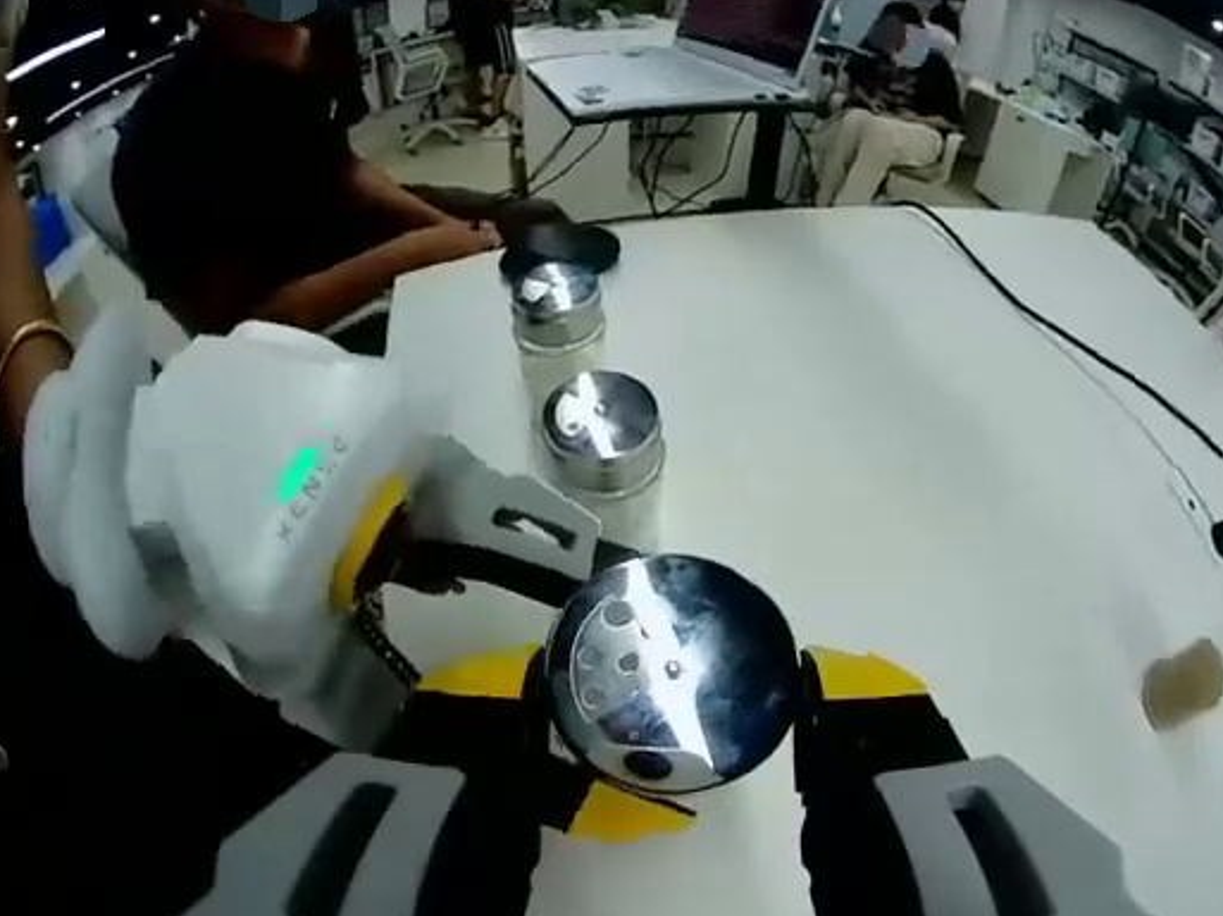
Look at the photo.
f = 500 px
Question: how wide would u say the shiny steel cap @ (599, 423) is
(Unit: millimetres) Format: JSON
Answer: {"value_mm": 41}

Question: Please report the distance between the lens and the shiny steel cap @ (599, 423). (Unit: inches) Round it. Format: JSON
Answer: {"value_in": 7}

